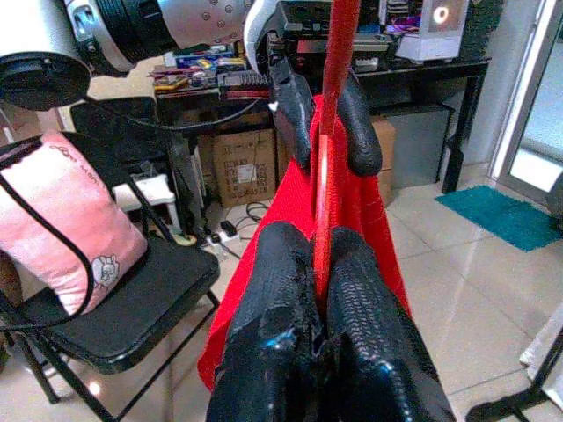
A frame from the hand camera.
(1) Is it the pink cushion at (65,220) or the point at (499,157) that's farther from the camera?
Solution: The point at (499,157) is further away.
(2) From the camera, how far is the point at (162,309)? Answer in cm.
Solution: It's 83.2 cm away.
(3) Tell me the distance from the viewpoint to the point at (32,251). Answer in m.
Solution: Estimated at 0.754 m.
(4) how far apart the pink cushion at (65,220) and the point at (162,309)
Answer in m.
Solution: Around 0.293 m.
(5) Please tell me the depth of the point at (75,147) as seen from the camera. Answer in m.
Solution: Depth: 0.902 m.
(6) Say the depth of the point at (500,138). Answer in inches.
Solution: Estimated at 70.5 in.
